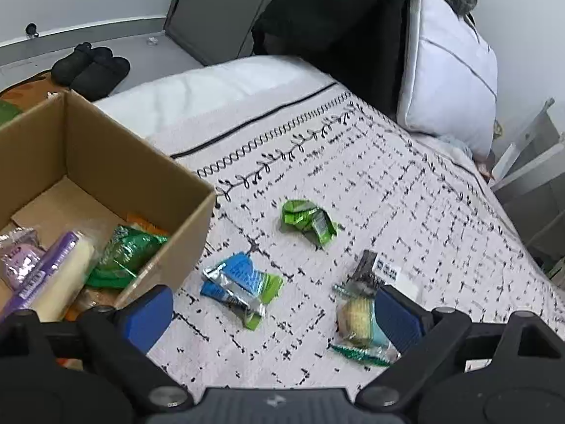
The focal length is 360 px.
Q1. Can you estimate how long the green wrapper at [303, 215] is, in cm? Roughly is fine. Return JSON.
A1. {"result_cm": 6}

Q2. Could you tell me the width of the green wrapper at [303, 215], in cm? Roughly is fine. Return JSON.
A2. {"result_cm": 3}

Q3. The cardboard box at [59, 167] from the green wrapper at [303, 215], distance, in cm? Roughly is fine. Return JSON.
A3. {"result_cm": 23}

